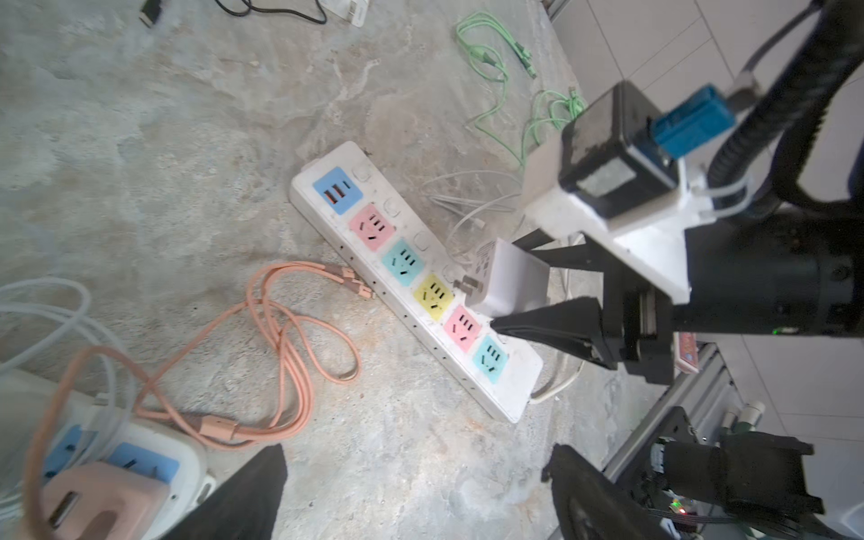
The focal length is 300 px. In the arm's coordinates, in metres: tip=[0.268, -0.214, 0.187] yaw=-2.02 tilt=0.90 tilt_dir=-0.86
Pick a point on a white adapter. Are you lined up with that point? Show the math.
White adapter: pixel (505, 284)
Going straight down, the gripper lands at: (315, 423)
Gap right in the picture ≈ 0.096 m
Gap up in the picture ≈ 0.086 m
Picture right, in the arm's axes = (cos(yaw), sin(yaw)) = (cos(-2.02), sin(-2.02)) = (-0.434, -0.901)
Picture up, in the arm's axes = (-sin(yaw), cos(yaw)) = (0.901, -0.434)
Move = gap right · picture right + gap up · picture up = 0.096 · (-0.434, -0.901) + 0.086 · (0.901, -0.434) = (0.036, -0.124) m
Goal = tip + move = (0.268, -0.214) + (0.036, -0.124) = (0.304, -0.338) m
Distance to move = √(0.036² + (-0.124)²) = 0.129 m
Lined up (within 0.02 m)? 0.129 ≥ 0.02, so no
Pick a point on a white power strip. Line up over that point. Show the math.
White power strip: pixel (343, 195)
Going straight down, the gripper lands at: (315, 423)
Gap right in the picture ≈ 0.000 m
Gap up in the picture ≈ 0.181 m
Picture right, in the arm's axes = (cos(yaw), sin(yaw)) = (cos(-2.02), sin(-2.02)) = (-0.434, -0.901)
Picture up, in the arm's axes = (-sin(yaw), cos(yaw)) = (0.901, -0.434)
Move = gap right · picture right + gap up · picture up = 0.000 · (-0.434, -0.901) + 0.181 · (0.901, -0.434) = (0.163, -0.079) m
Goal = tip + move = (0.268, -0.214) + (0.163, -0.079) = (0.431, -0.293) m
Distance to move = √(0.163² + (-0.079)²) = 0.181 m
Lined up before the move (within 0.02 m)? 0.181 ≥ 0.02, so no
